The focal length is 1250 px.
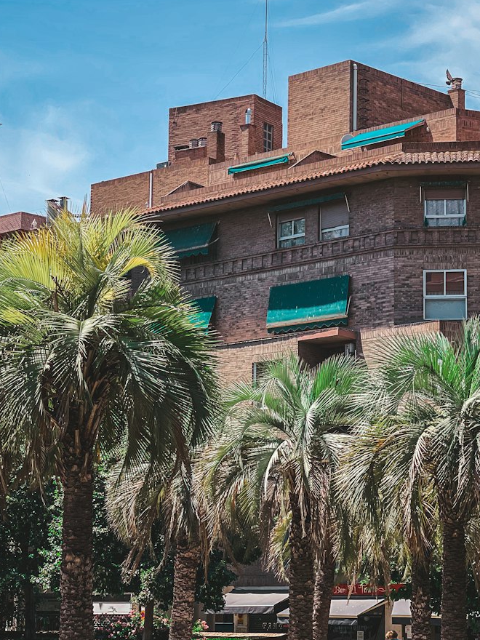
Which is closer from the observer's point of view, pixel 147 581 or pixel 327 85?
pixel 147 581

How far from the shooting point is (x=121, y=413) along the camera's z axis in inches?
623

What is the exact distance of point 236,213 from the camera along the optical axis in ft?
167

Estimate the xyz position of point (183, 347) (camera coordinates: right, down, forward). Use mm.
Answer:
(-691, 334, 15286)

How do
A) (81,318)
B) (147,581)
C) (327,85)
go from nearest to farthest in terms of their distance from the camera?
(81,318)
(147,581)
(327,85)

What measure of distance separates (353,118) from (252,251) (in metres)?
9.49

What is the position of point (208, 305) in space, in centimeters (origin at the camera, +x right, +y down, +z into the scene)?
(-127, -60, 5020)

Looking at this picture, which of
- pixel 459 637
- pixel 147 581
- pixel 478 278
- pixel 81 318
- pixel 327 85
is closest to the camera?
pixel 81 318

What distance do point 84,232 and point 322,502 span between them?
23.5 ft

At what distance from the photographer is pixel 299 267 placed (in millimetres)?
47927

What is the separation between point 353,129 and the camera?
2170 inches

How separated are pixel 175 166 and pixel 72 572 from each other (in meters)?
49.4

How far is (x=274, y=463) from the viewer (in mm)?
20443

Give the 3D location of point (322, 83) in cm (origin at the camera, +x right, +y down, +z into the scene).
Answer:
(377, -1082, 5694)

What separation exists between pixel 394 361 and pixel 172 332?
4.50 metres

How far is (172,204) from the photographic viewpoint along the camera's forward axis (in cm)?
5304

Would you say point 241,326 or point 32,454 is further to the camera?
point 241,326

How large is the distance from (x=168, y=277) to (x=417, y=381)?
445 centimetres

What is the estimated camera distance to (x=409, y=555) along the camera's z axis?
2050 centimetres

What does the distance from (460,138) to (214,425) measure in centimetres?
3630

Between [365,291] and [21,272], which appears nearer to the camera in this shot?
[21,272]

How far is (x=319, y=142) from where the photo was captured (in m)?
54.7

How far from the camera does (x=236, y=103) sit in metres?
64.7
